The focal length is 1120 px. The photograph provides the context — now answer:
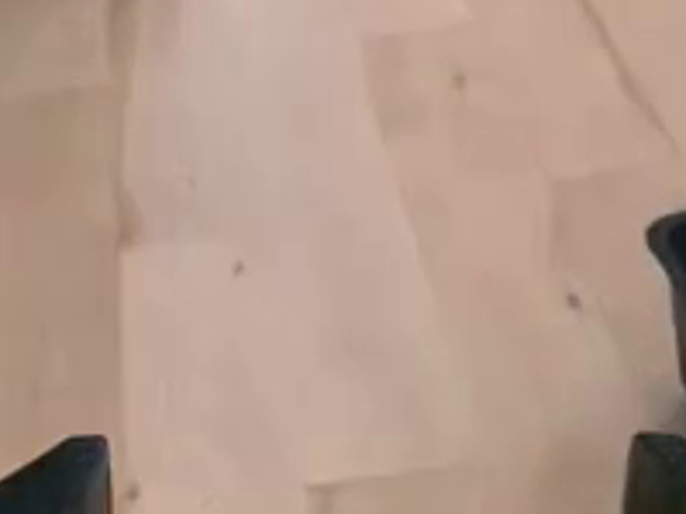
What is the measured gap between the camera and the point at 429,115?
1.297 feet

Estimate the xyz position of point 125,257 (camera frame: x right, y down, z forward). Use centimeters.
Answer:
(-7.0, 0.0, 35.2)

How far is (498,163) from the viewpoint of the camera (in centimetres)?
37.6

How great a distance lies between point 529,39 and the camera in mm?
424

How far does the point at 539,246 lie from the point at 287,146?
0.095 m

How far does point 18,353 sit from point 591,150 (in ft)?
0.647

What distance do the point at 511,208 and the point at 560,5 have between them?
118 millimetres

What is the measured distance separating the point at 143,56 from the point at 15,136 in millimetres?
62

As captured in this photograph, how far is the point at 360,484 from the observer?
28.9 centimetres

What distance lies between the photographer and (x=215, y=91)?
0.410m

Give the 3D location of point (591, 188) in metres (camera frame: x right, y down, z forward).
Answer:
(0.079, -0.022, 0.366)

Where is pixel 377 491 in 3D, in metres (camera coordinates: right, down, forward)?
(0.008, 0.061, 0.288)

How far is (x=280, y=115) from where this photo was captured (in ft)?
1.308

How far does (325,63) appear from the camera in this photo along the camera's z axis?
41.9 cm

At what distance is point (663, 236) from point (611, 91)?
14.0 cm

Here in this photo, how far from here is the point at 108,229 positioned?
36.1 cm

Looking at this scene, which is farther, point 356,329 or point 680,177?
point 680,177

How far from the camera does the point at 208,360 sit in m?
0.320

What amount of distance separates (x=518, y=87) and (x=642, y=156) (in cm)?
5.3
